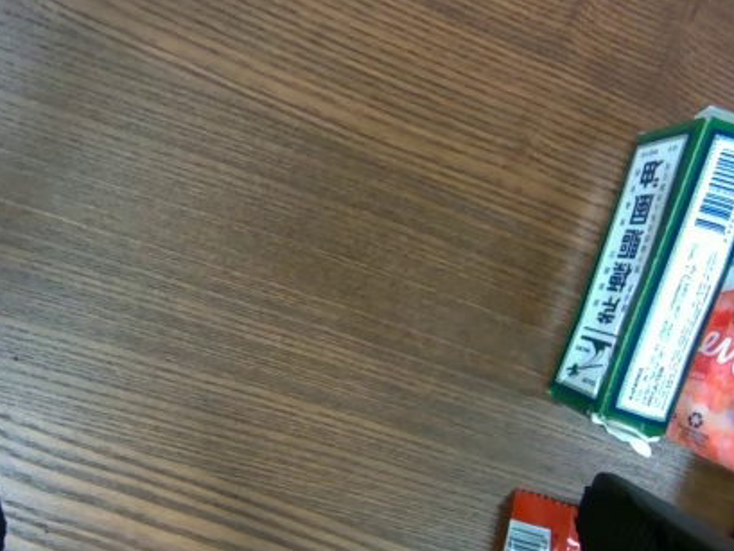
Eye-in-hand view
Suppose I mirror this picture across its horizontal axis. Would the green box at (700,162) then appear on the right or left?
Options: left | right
right
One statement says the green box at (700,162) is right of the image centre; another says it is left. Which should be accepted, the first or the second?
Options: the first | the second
the first
